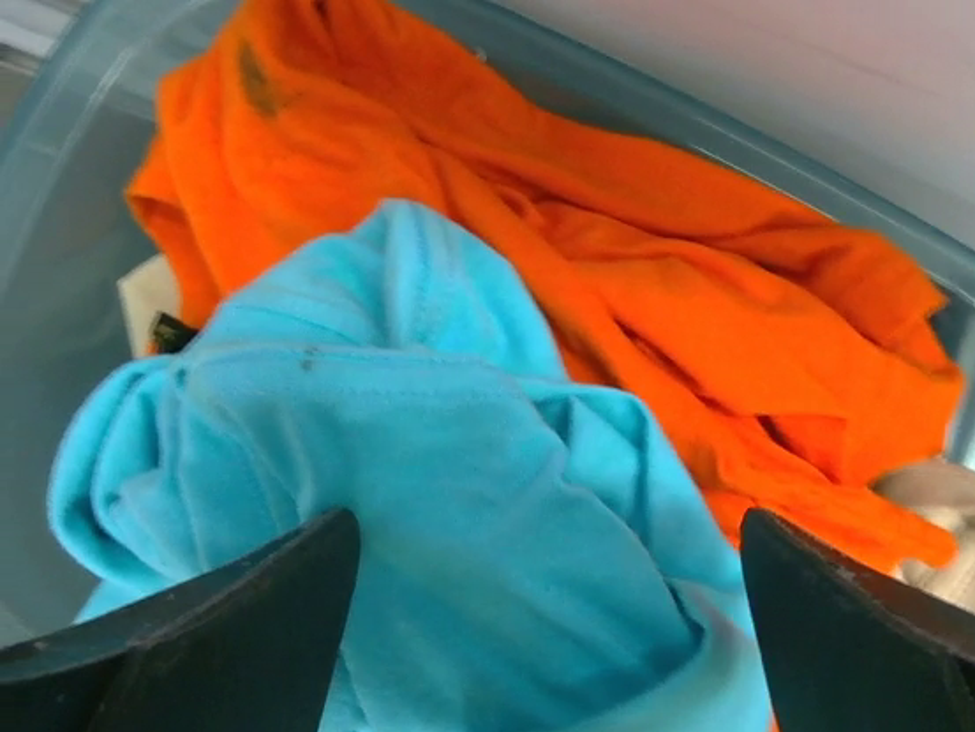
1. Which way along the image's horizontal axis does the orange t-shirt at (582,230) need to go to meet the small dark tag at (170,330)? Reply with left or right.
Left
2. Hey, if I nudge the gripper 20 cm forward, are the fingertips going to end up past the small dark tag at (170,330)?
Yes
